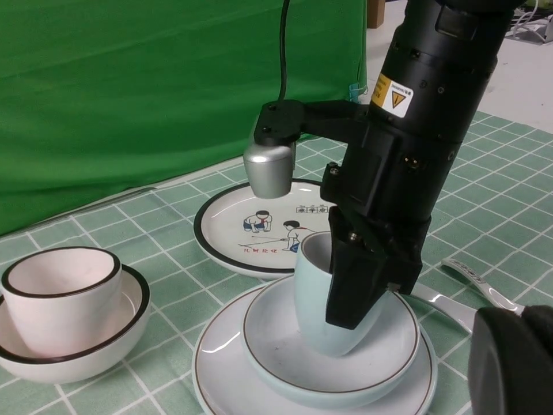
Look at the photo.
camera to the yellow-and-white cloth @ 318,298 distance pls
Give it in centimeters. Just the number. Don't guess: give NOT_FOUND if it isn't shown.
NOT_FOUND

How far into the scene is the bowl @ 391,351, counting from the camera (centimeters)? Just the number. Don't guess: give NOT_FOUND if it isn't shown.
38.0

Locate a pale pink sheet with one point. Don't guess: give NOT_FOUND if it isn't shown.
NOT_FOUND

